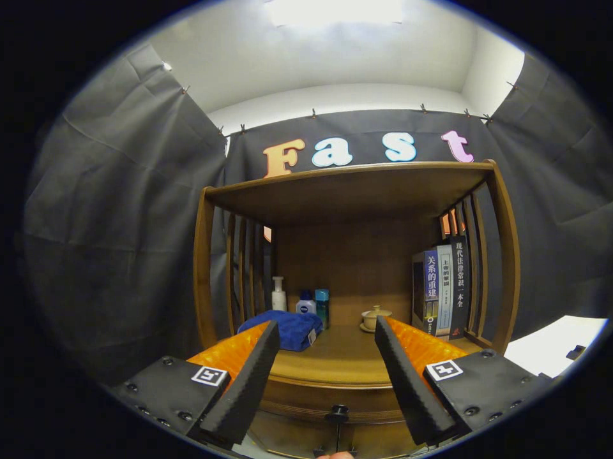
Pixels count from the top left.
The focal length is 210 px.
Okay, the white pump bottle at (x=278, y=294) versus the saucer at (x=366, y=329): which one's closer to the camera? the saucer
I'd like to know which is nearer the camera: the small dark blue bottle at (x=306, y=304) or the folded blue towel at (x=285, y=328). the folded blue towel
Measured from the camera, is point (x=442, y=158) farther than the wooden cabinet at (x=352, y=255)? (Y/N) Y
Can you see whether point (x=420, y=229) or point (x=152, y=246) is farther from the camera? point (x=152, y=246)
